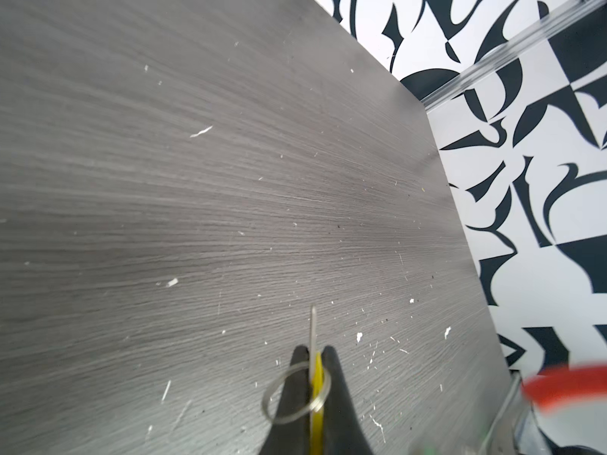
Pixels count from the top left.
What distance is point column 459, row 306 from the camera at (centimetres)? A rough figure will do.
It's roughly 48 cm from the lens.
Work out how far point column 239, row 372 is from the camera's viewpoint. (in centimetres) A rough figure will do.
About 18 cm.
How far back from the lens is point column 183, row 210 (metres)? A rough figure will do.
0.19 m or so.
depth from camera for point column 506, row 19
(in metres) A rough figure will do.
Depth: 0.57 m.
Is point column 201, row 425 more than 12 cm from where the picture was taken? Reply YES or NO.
YES
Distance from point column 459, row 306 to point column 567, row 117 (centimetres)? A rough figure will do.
About 50 cm.
